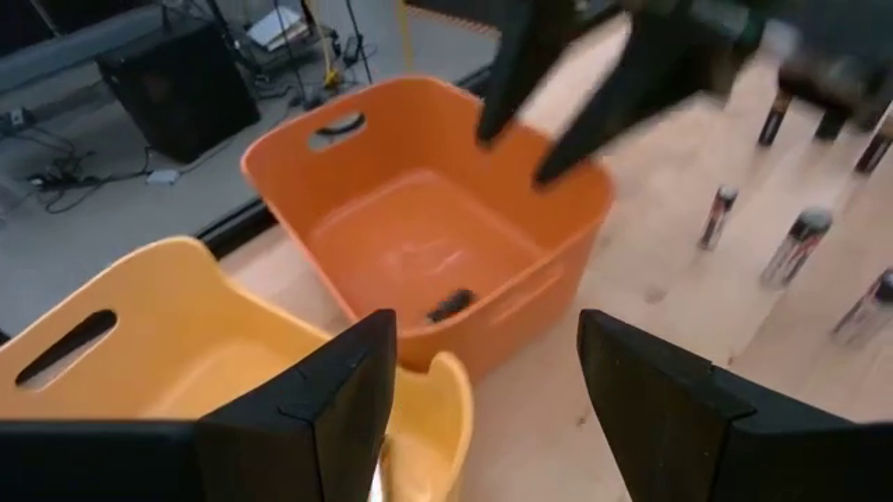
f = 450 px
If paint floods the photo upward from the bottom, does the silvery battery at (x=863, y=321) stay clear of it longer than the copper-topped dark battery at (x=867, y=159)?
No.

Does dragging the yellow bin at (x=197, y=340) rightward take it away from the middle of the image?
No.

